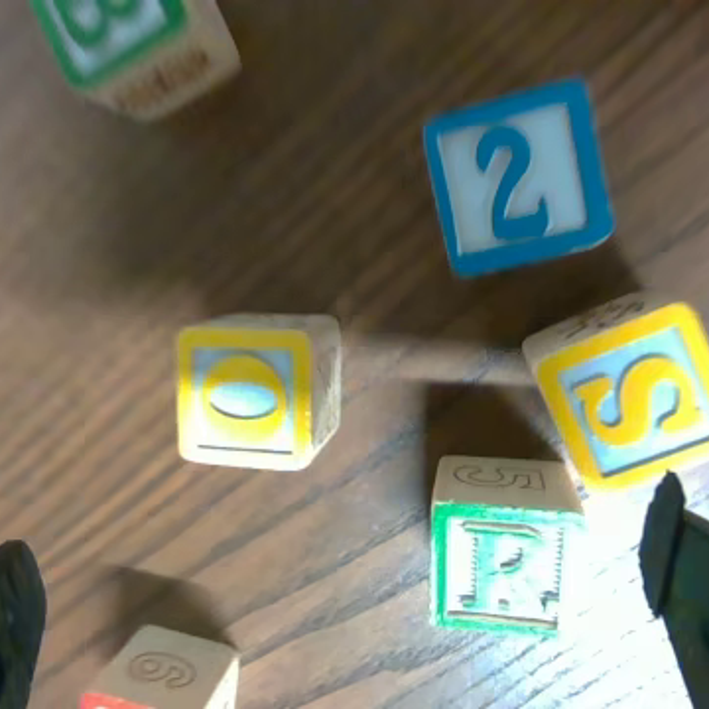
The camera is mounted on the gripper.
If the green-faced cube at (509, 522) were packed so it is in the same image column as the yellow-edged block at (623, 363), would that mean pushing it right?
yes
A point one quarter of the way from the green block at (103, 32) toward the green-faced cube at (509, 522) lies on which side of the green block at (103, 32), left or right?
right
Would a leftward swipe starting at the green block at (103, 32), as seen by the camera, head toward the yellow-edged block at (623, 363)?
no
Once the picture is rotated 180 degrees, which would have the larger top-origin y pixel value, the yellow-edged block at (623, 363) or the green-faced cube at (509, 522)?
the yellow-edged block
